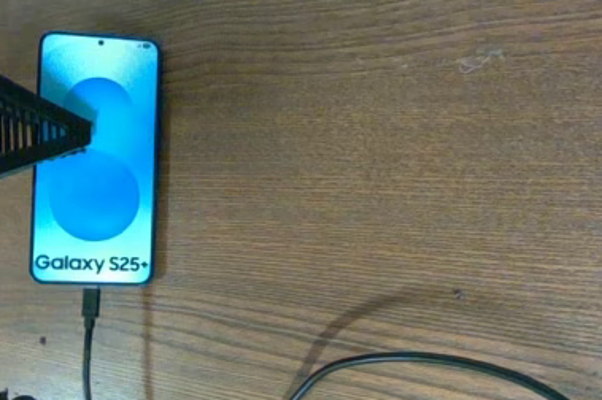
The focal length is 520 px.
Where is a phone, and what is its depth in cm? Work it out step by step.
Pixel: (99, 70)
Edge pixels: (91, 283), (100, 36)
Span in pixels = √((100 − 91)² + (283 − 36)²) = 247 px
Physical span ≈ 15.6 cm
Distance from the camera = focal length × physical span / span in pixels = 520 × 15.6 / 247 = 32.8 cm
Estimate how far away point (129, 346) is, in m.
0.341
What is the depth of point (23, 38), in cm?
40.5
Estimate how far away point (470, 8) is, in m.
0.257
